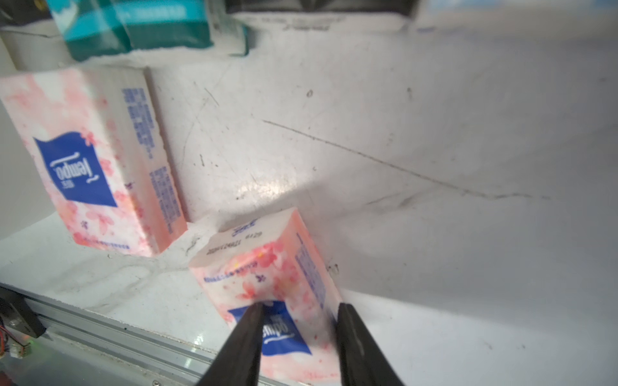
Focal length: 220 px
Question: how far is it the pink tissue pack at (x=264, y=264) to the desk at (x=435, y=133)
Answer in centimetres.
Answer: around 7.1 cm

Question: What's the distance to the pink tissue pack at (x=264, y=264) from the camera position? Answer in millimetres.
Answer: around 79 mm

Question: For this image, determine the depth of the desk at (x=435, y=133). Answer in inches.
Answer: around 2.8 in

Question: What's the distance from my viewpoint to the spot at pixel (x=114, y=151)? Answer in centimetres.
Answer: around 8.1 cm

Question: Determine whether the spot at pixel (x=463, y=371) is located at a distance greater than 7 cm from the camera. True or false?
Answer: true

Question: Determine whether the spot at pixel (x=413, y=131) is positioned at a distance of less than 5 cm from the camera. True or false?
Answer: false

